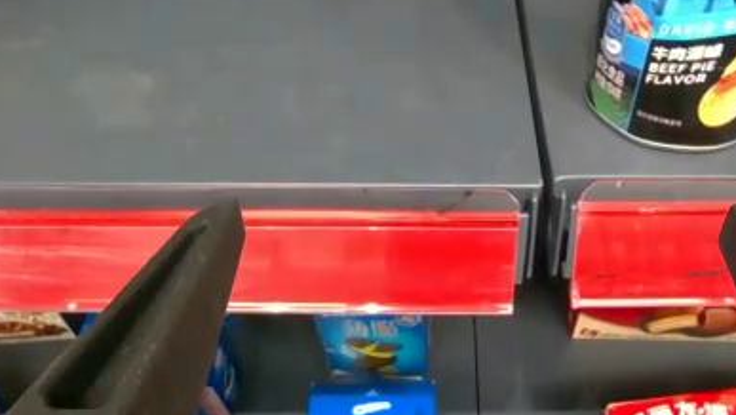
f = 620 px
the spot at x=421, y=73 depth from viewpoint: 26.5 cm.
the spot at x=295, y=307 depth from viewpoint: 24.2 cm.
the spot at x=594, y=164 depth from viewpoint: 22.2 cm.
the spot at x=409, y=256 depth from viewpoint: 22.8 cm.
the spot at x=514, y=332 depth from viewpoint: 62.2 cm.
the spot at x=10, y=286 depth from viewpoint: 25.2 cm.
